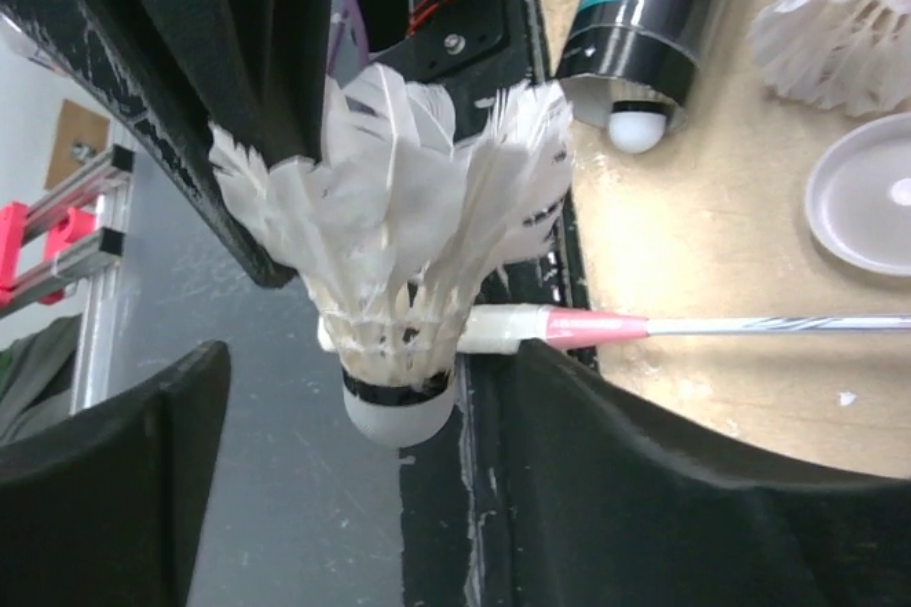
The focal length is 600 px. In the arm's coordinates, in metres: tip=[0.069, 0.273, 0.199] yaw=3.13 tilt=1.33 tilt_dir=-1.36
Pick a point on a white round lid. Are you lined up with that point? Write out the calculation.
White round lid: pixel (881, 179)
Where the gripper would land, going straight down: (643, 419)
Offset right in the image ~ 0.110 m
Offset up in the image ~ 0.086 m
Image right, in the arm's axes = (cos(yaw), sin(yaw)) = (cos(3.13), sin(3.13)) = (-1.000, 0.012)
Image up, in the arm's axes = (-sin(yaw), cos(yaw)) = (-0.012, -1.000)
Move = offset right * image right + offset up * image up = 0.110 * (-1.000, 0.012) + 0.086 * (-0.012, -1.000) = (-0.111, -0.085) m
Target = tip + move = (0.069, 0.273) + (-0.111, -0.085) = (-0.042, 0.188) m
Distance to move = sqrt((-0.111)**2 + (-0.085)**2) = 0.140 m
Lined up (within 0.02 m)? 0.140 >= 0.02, so no
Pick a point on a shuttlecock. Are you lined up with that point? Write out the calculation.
Shuttlecock: pixel (395, 220)
Where the gripper would land, going straight down: (643, 419)
Offset right in the image ~ 0.042 m (as if seen from straight overhead; perspective puts the point's pixel left of the landing spot)
Offset up in the image ~ 0.006 m
Image right, in the arm's axes = (cos(yaw), sin(yaw)) = (cos(3.13), sin(3.13)) = (-1.000, 0.012)
Image up, in the arm's axes = (-sin(yaw), cos(yaw)) = (-0.012, -1.000)
Move = offset right * image right + offset up * image up = 0.042 * (-1.000, 0.012) + 0.006 * (-0.012, -1.000) = (-0.042, -0.005) m
Target = tip + move = (0.069, 0.273) + (-0.042, -0.005) = (0.027, 0.268) m
Distance to move = sqrt((-0.042)**2 + (-0.005)**2) = 0.042 m
Lined up (within 0.02 m)? 0.042 >= 0.02, so no
